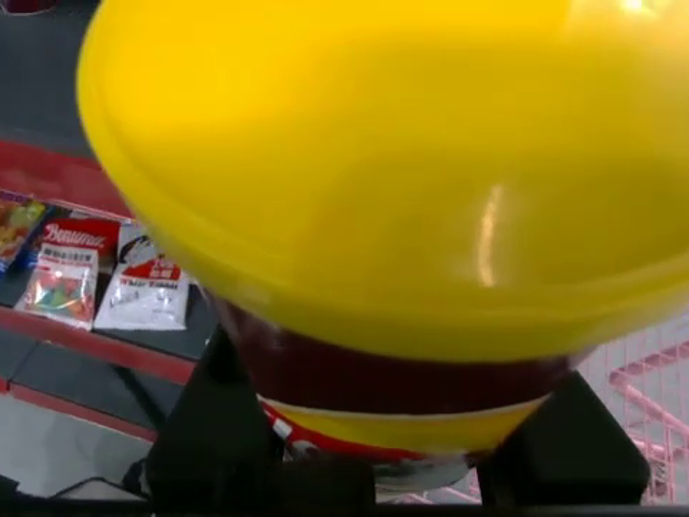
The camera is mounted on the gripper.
1. Say the depth of the surface at (x=43, y=477). Give it in cm. Round it.
approximately 99cm
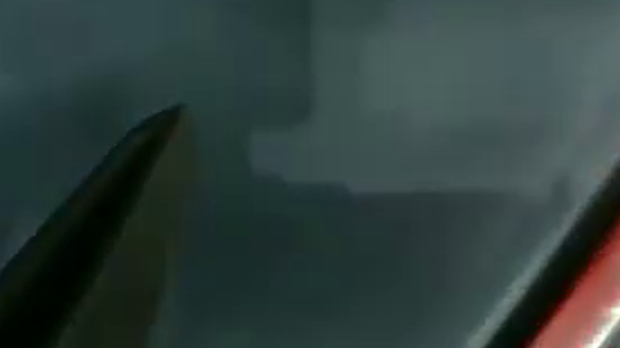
2. Say the depth of the surface at (x=169, y=63). Give it in cm. Round it.
approximately 17cm
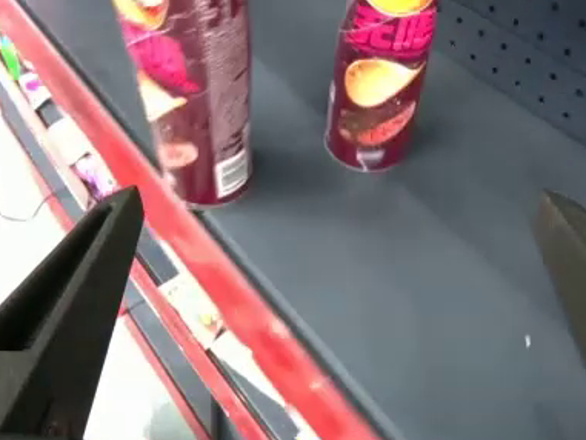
3. Say the depth of the surface at (x=285, y=350). Give it in cm. Round it.
approximately 30cm
